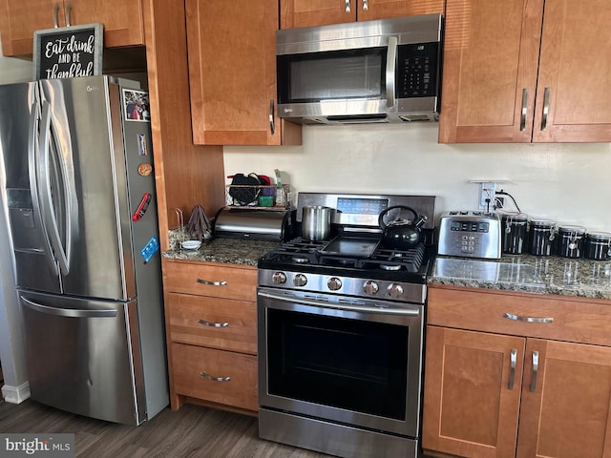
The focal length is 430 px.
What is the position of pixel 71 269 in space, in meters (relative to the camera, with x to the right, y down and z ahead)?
(-1.09, 0.19, 2.02)

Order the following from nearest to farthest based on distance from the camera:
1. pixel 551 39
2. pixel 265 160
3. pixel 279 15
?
pixel 551 39, pixel 279 15, pixel 265 160

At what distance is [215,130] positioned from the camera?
2.26 metres

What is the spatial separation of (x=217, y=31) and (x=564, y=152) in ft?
5.81

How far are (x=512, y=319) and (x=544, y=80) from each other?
3.18ft

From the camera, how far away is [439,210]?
89.0 inches

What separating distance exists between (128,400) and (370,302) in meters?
1.29

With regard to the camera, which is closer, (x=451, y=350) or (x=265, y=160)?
(x=451, y=350)

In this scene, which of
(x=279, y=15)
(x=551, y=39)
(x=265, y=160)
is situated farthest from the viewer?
(x=265, y=160)

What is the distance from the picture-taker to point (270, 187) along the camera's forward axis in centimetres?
245

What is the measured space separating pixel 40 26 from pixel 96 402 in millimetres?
1896

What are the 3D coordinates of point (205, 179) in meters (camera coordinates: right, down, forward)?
(-0.56, -0.28, 2.45)

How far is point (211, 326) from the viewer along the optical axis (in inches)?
82.8

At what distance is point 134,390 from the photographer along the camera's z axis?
2.09m

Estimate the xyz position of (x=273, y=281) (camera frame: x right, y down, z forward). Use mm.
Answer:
(-139, 226, 1889)

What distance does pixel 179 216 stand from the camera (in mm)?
2219

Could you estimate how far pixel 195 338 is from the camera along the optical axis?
2.16 metres

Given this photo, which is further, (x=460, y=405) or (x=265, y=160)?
(x=265, y=160)

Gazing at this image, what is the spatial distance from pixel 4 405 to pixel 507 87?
2.97 meters

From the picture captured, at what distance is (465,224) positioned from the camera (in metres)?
1.97

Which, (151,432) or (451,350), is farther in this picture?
(151,432)

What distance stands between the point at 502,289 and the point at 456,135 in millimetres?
697

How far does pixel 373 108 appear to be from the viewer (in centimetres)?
193
